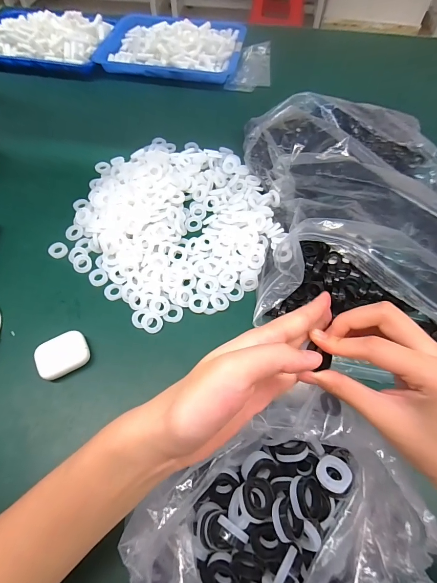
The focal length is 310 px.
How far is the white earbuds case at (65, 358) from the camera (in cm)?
37.3
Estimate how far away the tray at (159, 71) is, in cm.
77.4
